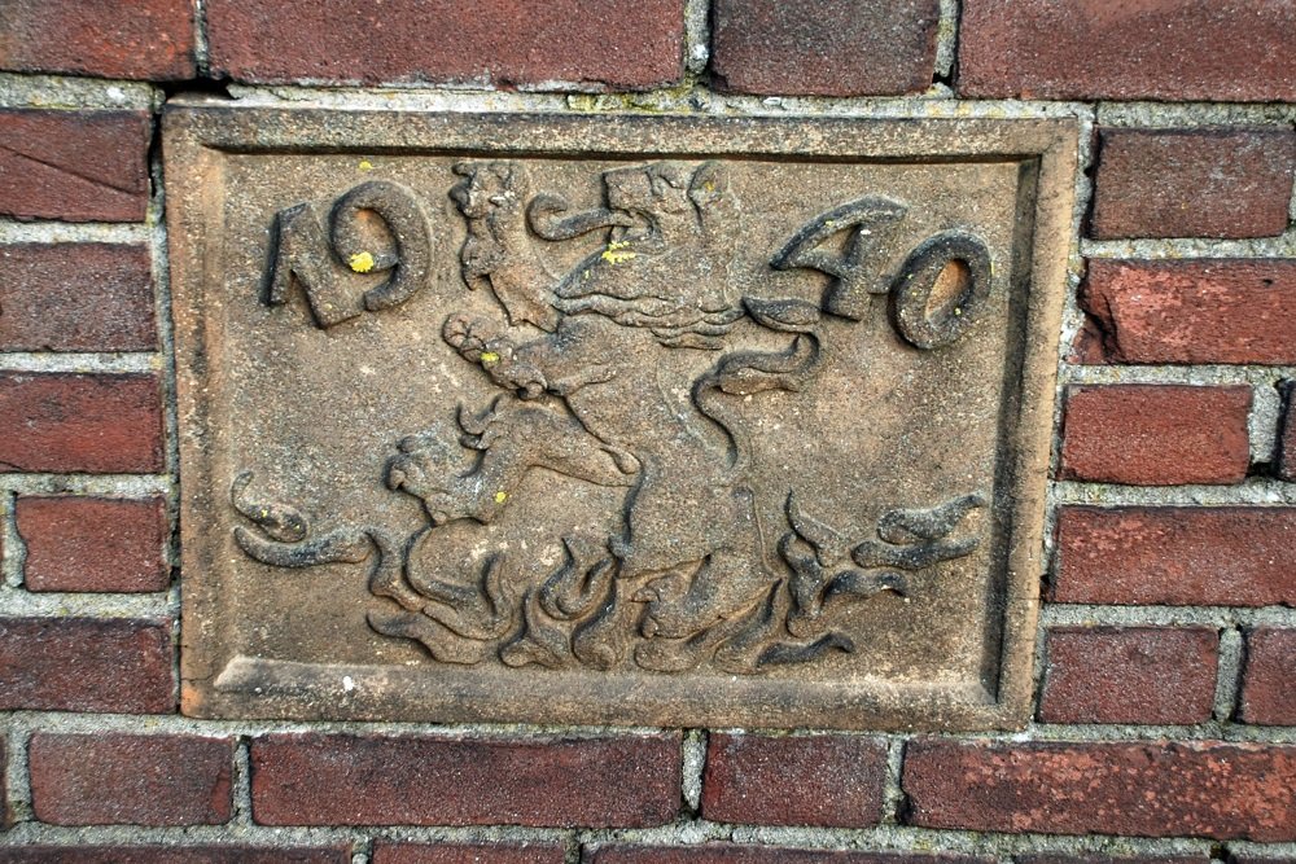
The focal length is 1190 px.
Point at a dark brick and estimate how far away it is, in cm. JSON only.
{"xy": [465, 780], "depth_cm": 60.9}
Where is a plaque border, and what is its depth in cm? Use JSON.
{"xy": [603, 137], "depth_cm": 54.9}
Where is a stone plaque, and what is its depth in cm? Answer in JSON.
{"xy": [612, 413], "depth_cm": 57.7}
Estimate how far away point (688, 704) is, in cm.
60.1
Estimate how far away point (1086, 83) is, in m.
0.545
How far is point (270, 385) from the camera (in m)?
0.578
